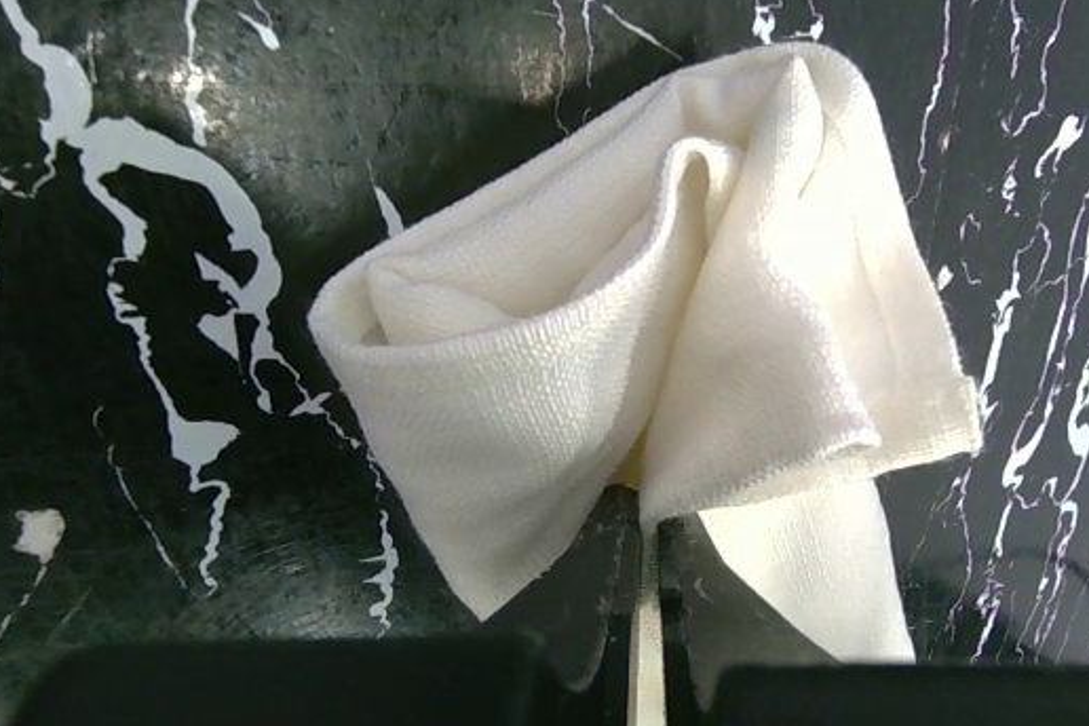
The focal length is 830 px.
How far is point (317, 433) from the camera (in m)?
0.120
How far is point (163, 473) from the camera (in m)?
0.109
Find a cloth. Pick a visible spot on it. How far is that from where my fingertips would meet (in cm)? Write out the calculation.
Where the fingertips would meet: pixel (655, 507), depth ≈ 14.9 cm
Cloth: pixel (684, 309), depth ≈ 12.0 cm
Forward = object depth - fingertip depth = 12.0 - 14.9 = -2.9 cm
Right of the fingertips ≈ 0.5 cm
Down from the fingertips ≈ -3.3 cm
Total distance = √(forward² + right² + down²) = √((-2.9)² + 0.5² + (-3.3)²) = 4.4 cm
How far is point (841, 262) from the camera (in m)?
0.131
